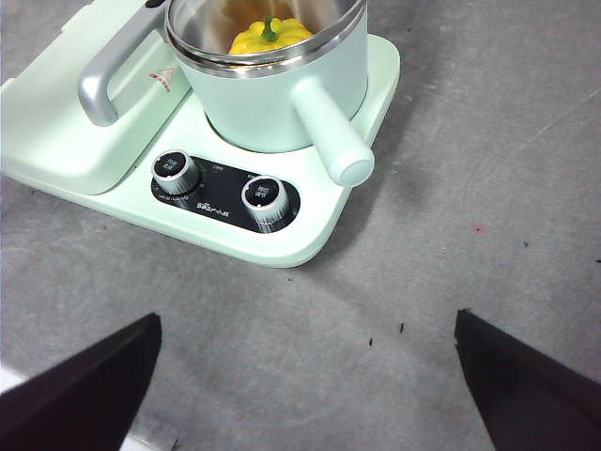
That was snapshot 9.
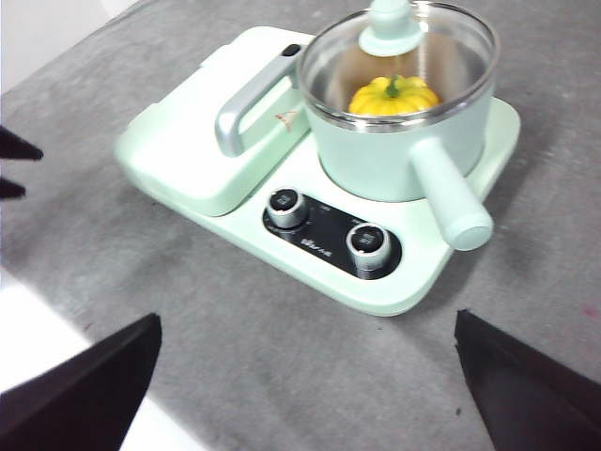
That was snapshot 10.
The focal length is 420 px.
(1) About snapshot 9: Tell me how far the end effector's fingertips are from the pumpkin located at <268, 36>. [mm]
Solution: About 302 millimeters.
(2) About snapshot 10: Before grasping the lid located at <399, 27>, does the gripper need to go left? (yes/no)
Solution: No.
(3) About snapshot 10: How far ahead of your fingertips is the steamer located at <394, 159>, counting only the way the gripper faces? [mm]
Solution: Approximately 216 millimeters.
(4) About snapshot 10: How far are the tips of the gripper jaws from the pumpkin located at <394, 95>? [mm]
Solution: It's 300 millimeters.
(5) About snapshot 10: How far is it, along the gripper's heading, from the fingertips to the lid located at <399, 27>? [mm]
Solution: I'd say 241 millimeters.
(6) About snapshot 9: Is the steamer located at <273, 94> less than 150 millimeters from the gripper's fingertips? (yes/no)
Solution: No.
